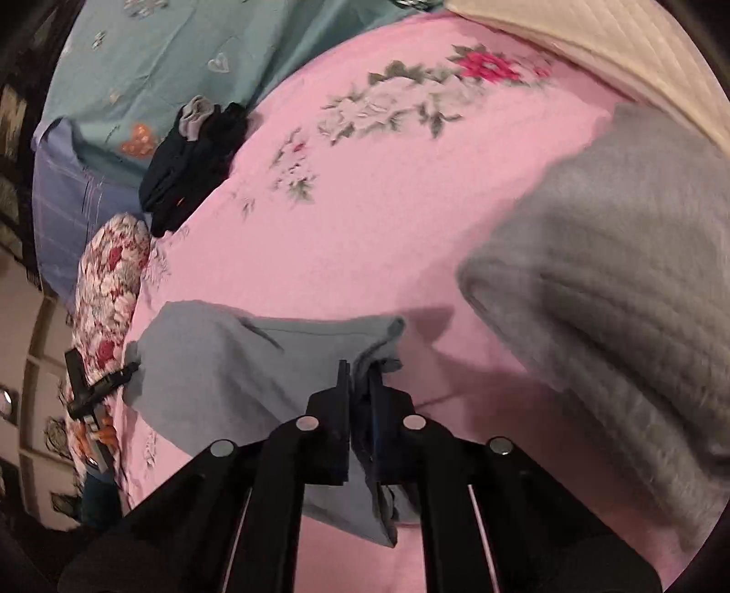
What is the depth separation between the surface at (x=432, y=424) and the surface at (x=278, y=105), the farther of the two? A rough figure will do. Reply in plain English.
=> That's about 34 cm.
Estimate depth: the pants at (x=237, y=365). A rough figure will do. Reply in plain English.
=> It's about 22 cm away.
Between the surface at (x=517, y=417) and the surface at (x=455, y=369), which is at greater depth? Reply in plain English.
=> That's the surface at (x=455, y=369).
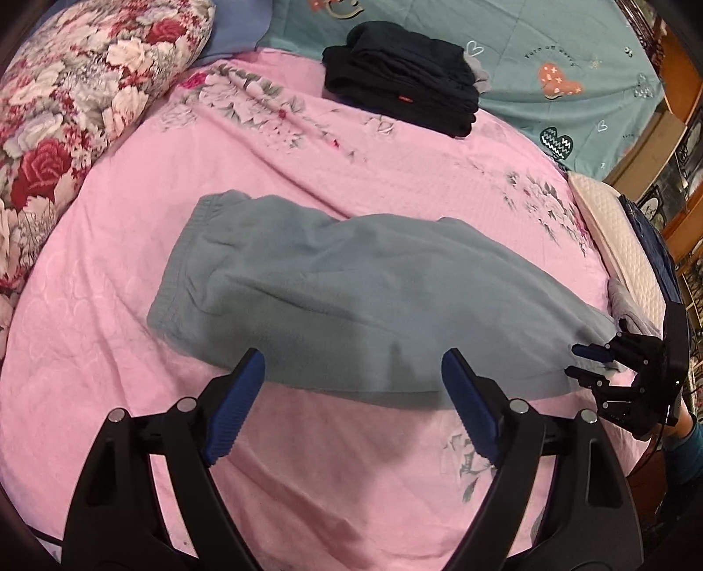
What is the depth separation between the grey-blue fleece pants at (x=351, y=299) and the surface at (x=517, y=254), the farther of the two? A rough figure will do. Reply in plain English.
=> That's about 10 cm.
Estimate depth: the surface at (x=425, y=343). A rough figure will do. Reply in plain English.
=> It's about 20 cm away.
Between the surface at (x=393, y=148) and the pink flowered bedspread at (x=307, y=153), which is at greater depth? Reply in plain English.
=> That's the surface at (x=393, y=148).
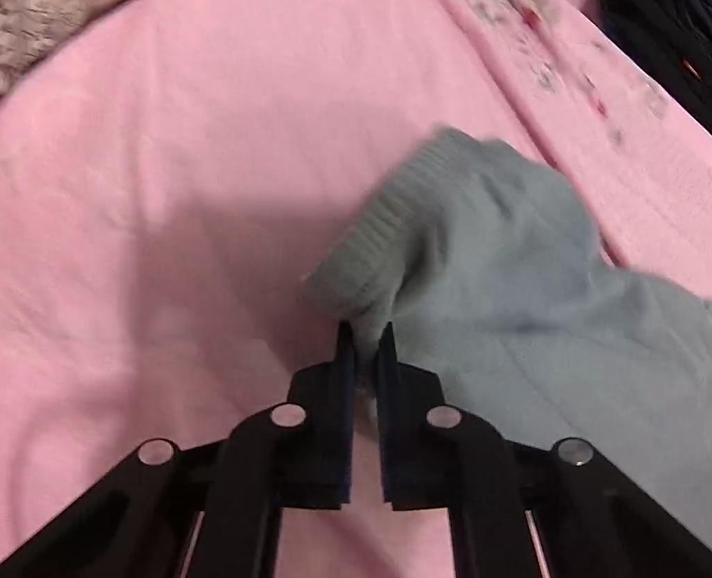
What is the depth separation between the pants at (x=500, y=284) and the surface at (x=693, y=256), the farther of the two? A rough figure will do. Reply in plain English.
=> That's about 10 cm.
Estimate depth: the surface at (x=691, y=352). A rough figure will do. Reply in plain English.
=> It's about 20 cm away.
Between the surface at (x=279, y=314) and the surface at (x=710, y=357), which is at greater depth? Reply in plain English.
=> That's the surface at (x=710, y=357).
